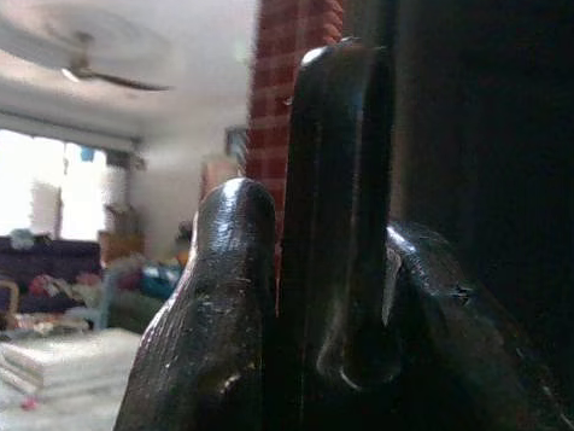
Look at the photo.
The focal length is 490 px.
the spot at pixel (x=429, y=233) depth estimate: 0.08m
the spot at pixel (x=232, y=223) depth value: 0.08m
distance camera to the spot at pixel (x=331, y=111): 0.07m
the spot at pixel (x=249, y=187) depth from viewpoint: 0.10m
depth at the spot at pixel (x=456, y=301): 0.07m
